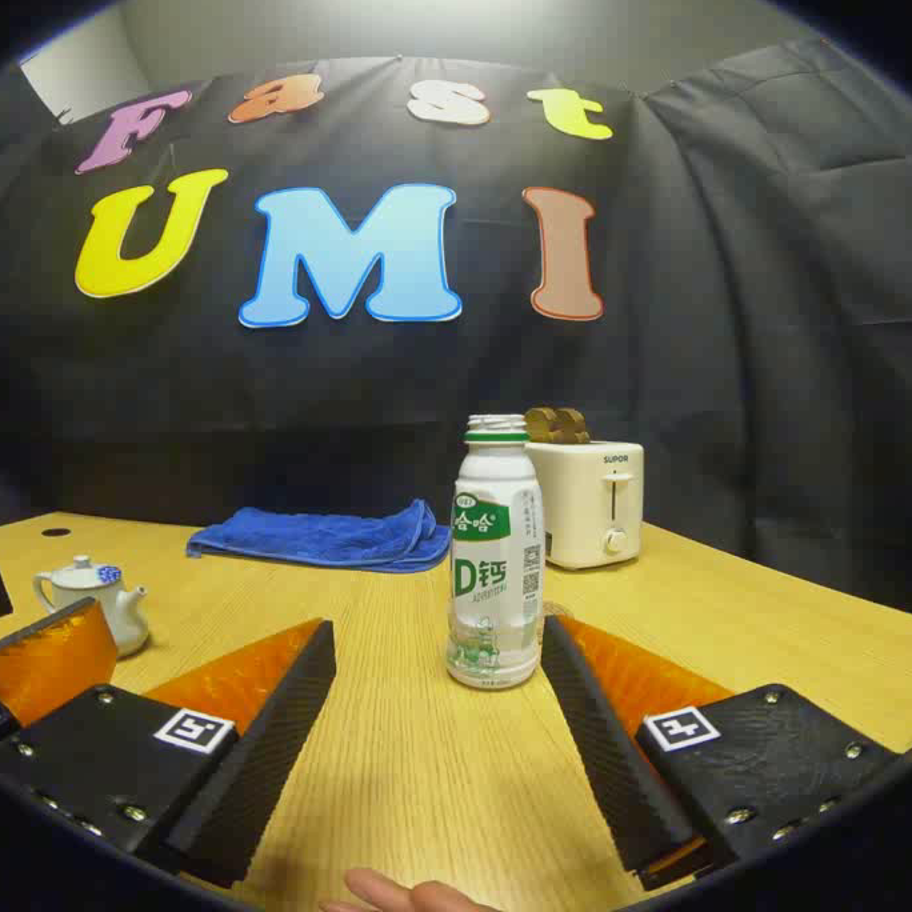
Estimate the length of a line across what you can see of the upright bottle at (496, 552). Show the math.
True span ≈ 5.8 cm
Endpoints: (449, 550), (544, 554)
Span in pixels = sqrt((544 - 449)^2 + (554 - 550)^2) = 95 px
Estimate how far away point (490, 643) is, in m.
0.245
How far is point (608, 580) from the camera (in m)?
0.437
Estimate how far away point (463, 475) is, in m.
0.253
